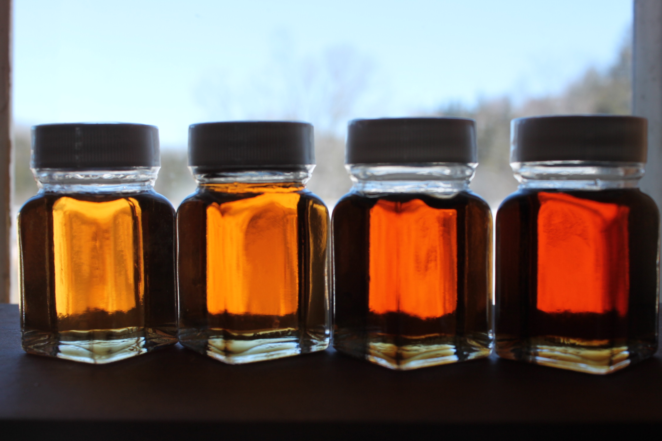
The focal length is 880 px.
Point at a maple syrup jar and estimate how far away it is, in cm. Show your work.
Location: (577, 247)
Edge pixels: (577, 369), (579, 115)
Size in the image = √((579 - 577)² + (369 - 115)²) = 254 px
Actual size ≈ 7.3 cm
Depth = focal length × actual size / size in the image = 880 × 7.3 / 254 = 25.3 cm
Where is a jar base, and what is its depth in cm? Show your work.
Location: (573, 354)
Edge pixels: (496, 349), (651, 355)
Size in the image = √((651 - 496)² + (355 - 349)²) = 155 px
Actual size ≈ 4.5 cm
Depth = focal length × actual size / size in the image = 880 × 4.5 / 155 = 25.5 cm
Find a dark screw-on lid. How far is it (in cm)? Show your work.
Location: (579, 139)
Edge pixels: (512, 139), (647, 137)
Size in the image = √((647 - 512)² + (139 - 137)²) = 135 px
Actual size ≈ 3.9 cm
Depth = focal length × actual size / size in the image = 880 × 3.9 / 135 = 25.4 cm
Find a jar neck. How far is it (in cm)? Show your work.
Location: (578, 174)
Edge pixels: (514, 174), (643, 175)
Size in the image = √((643 - 514)² + (175 - 174)²) = 129 px
Actual size ≈ 3.8 cm
Depth = focal length × actual size / size in the image = 880 × 3.8 / 129 = 25.9 cm
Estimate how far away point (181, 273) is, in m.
0.270
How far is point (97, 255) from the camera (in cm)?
26.1
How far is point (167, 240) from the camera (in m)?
0.274
